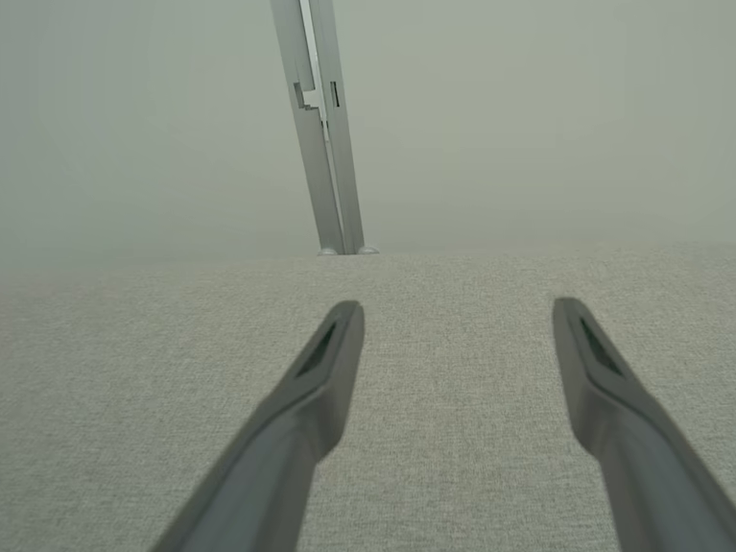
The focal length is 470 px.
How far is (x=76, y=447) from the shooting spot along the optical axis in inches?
11.54

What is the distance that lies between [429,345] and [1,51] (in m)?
0.802

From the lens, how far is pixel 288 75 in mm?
696

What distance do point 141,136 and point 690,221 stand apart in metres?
0.872

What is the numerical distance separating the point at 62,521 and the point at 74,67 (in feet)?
2.302

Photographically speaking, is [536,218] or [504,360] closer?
[504,360]

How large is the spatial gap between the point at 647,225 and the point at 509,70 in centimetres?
33.3

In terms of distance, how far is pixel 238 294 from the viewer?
43.4 cm

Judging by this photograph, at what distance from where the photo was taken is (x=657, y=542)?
5.6 cm

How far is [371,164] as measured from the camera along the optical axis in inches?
29.14

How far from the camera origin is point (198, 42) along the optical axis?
27.39 inches

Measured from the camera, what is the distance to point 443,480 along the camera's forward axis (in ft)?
0.777

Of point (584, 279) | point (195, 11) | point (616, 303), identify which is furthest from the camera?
point (195, 11)

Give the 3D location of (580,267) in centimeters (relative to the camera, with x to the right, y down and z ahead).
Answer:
(19.4, -0.8, 41.0)

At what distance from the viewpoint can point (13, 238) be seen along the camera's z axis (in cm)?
90.9

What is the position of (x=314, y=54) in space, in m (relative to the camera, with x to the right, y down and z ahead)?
(-0.073, -0.312, 0.681)

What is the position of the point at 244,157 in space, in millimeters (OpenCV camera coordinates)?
(-187, -183, 768)

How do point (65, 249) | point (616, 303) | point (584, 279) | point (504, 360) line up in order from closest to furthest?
point (504, 360)
point (616, 303)
point (584, 279)
point (65, 249)

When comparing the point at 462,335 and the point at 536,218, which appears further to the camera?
the point at 536,218

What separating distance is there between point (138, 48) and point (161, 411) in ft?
1.985

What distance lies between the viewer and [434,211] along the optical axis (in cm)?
76.1

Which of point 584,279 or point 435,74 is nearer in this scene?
point 584,279

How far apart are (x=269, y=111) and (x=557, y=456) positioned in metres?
0.642
